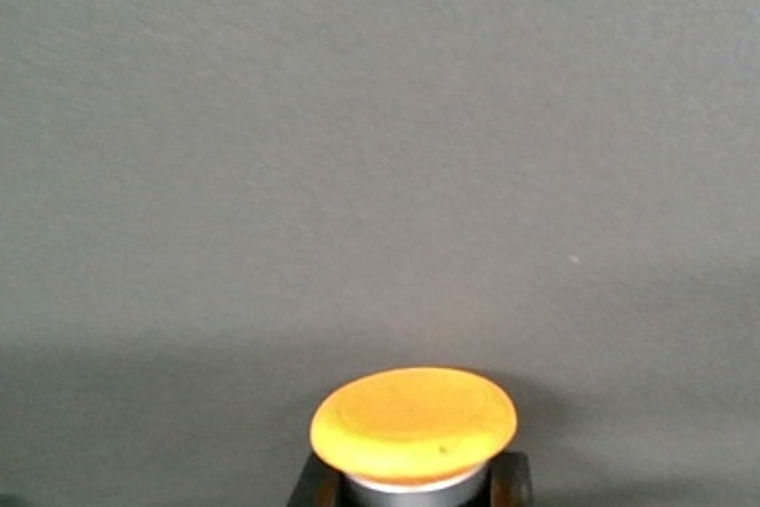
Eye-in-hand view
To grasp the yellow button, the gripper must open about 3.9 cm.
